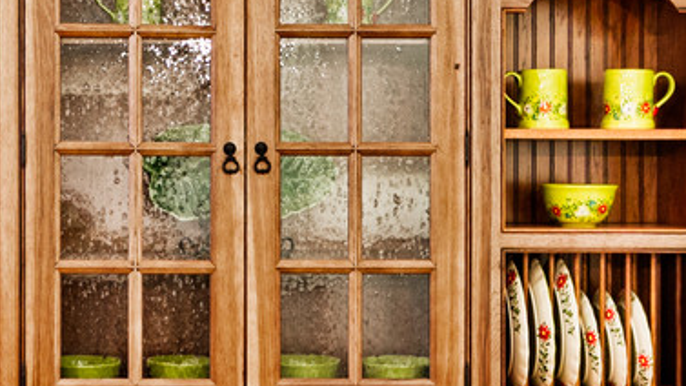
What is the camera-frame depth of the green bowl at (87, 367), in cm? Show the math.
Opposite edges: (60, 367), (122, 367)
Physical span across the view ≈ 11.6 cm
Apparent span = 122 − 60 = 62 px
Focal length ≈ 1390 px
Depth = focal length × physical span / apparent span = 1390 × 11.6 / 62 = 260.1 cm
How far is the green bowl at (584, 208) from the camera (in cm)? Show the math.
Opposite edges: (541, 189), (618, 190)
Physical span across the view ≈ 15.6 cm
Apparent span = √((618 − 541)² + (190 − 189)²) = 77 px
Depth = focal length × physical span / apparent span = 1390 × 15.6 / 77 = 281.6 cm
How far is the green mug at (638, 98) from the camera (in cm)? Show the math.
Opposite edges: (603, 89), (675, 89)
Physical span across the view ≈ 14.6 cm
Apparent span = 675 − 603 = 72 px
Depth = focal length × physical span / apparent span = 1390 × 14.6 / 72 = 281.9 cm
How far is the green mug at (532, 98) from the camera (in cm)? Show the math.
Opposite edges: (504, 97), (567, 97)
Physical span across the view ≈ 12.8 cm
Apparent span = 567 − 504 = 63 px
Depth = focal length × physical span / apparent span = 1390 × 12.8 / 63 = 282.4 cm
